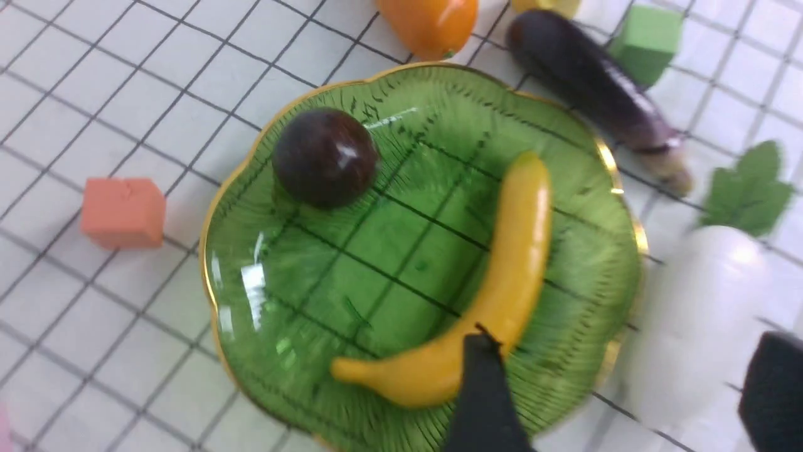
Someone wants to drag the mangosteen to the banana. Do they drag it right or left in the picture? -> Right.
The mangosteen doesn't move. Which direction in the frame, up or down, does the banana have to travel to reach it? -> Up.
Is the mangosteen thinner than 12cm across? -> Yep.
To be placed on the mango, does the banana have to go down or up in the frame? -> Up.
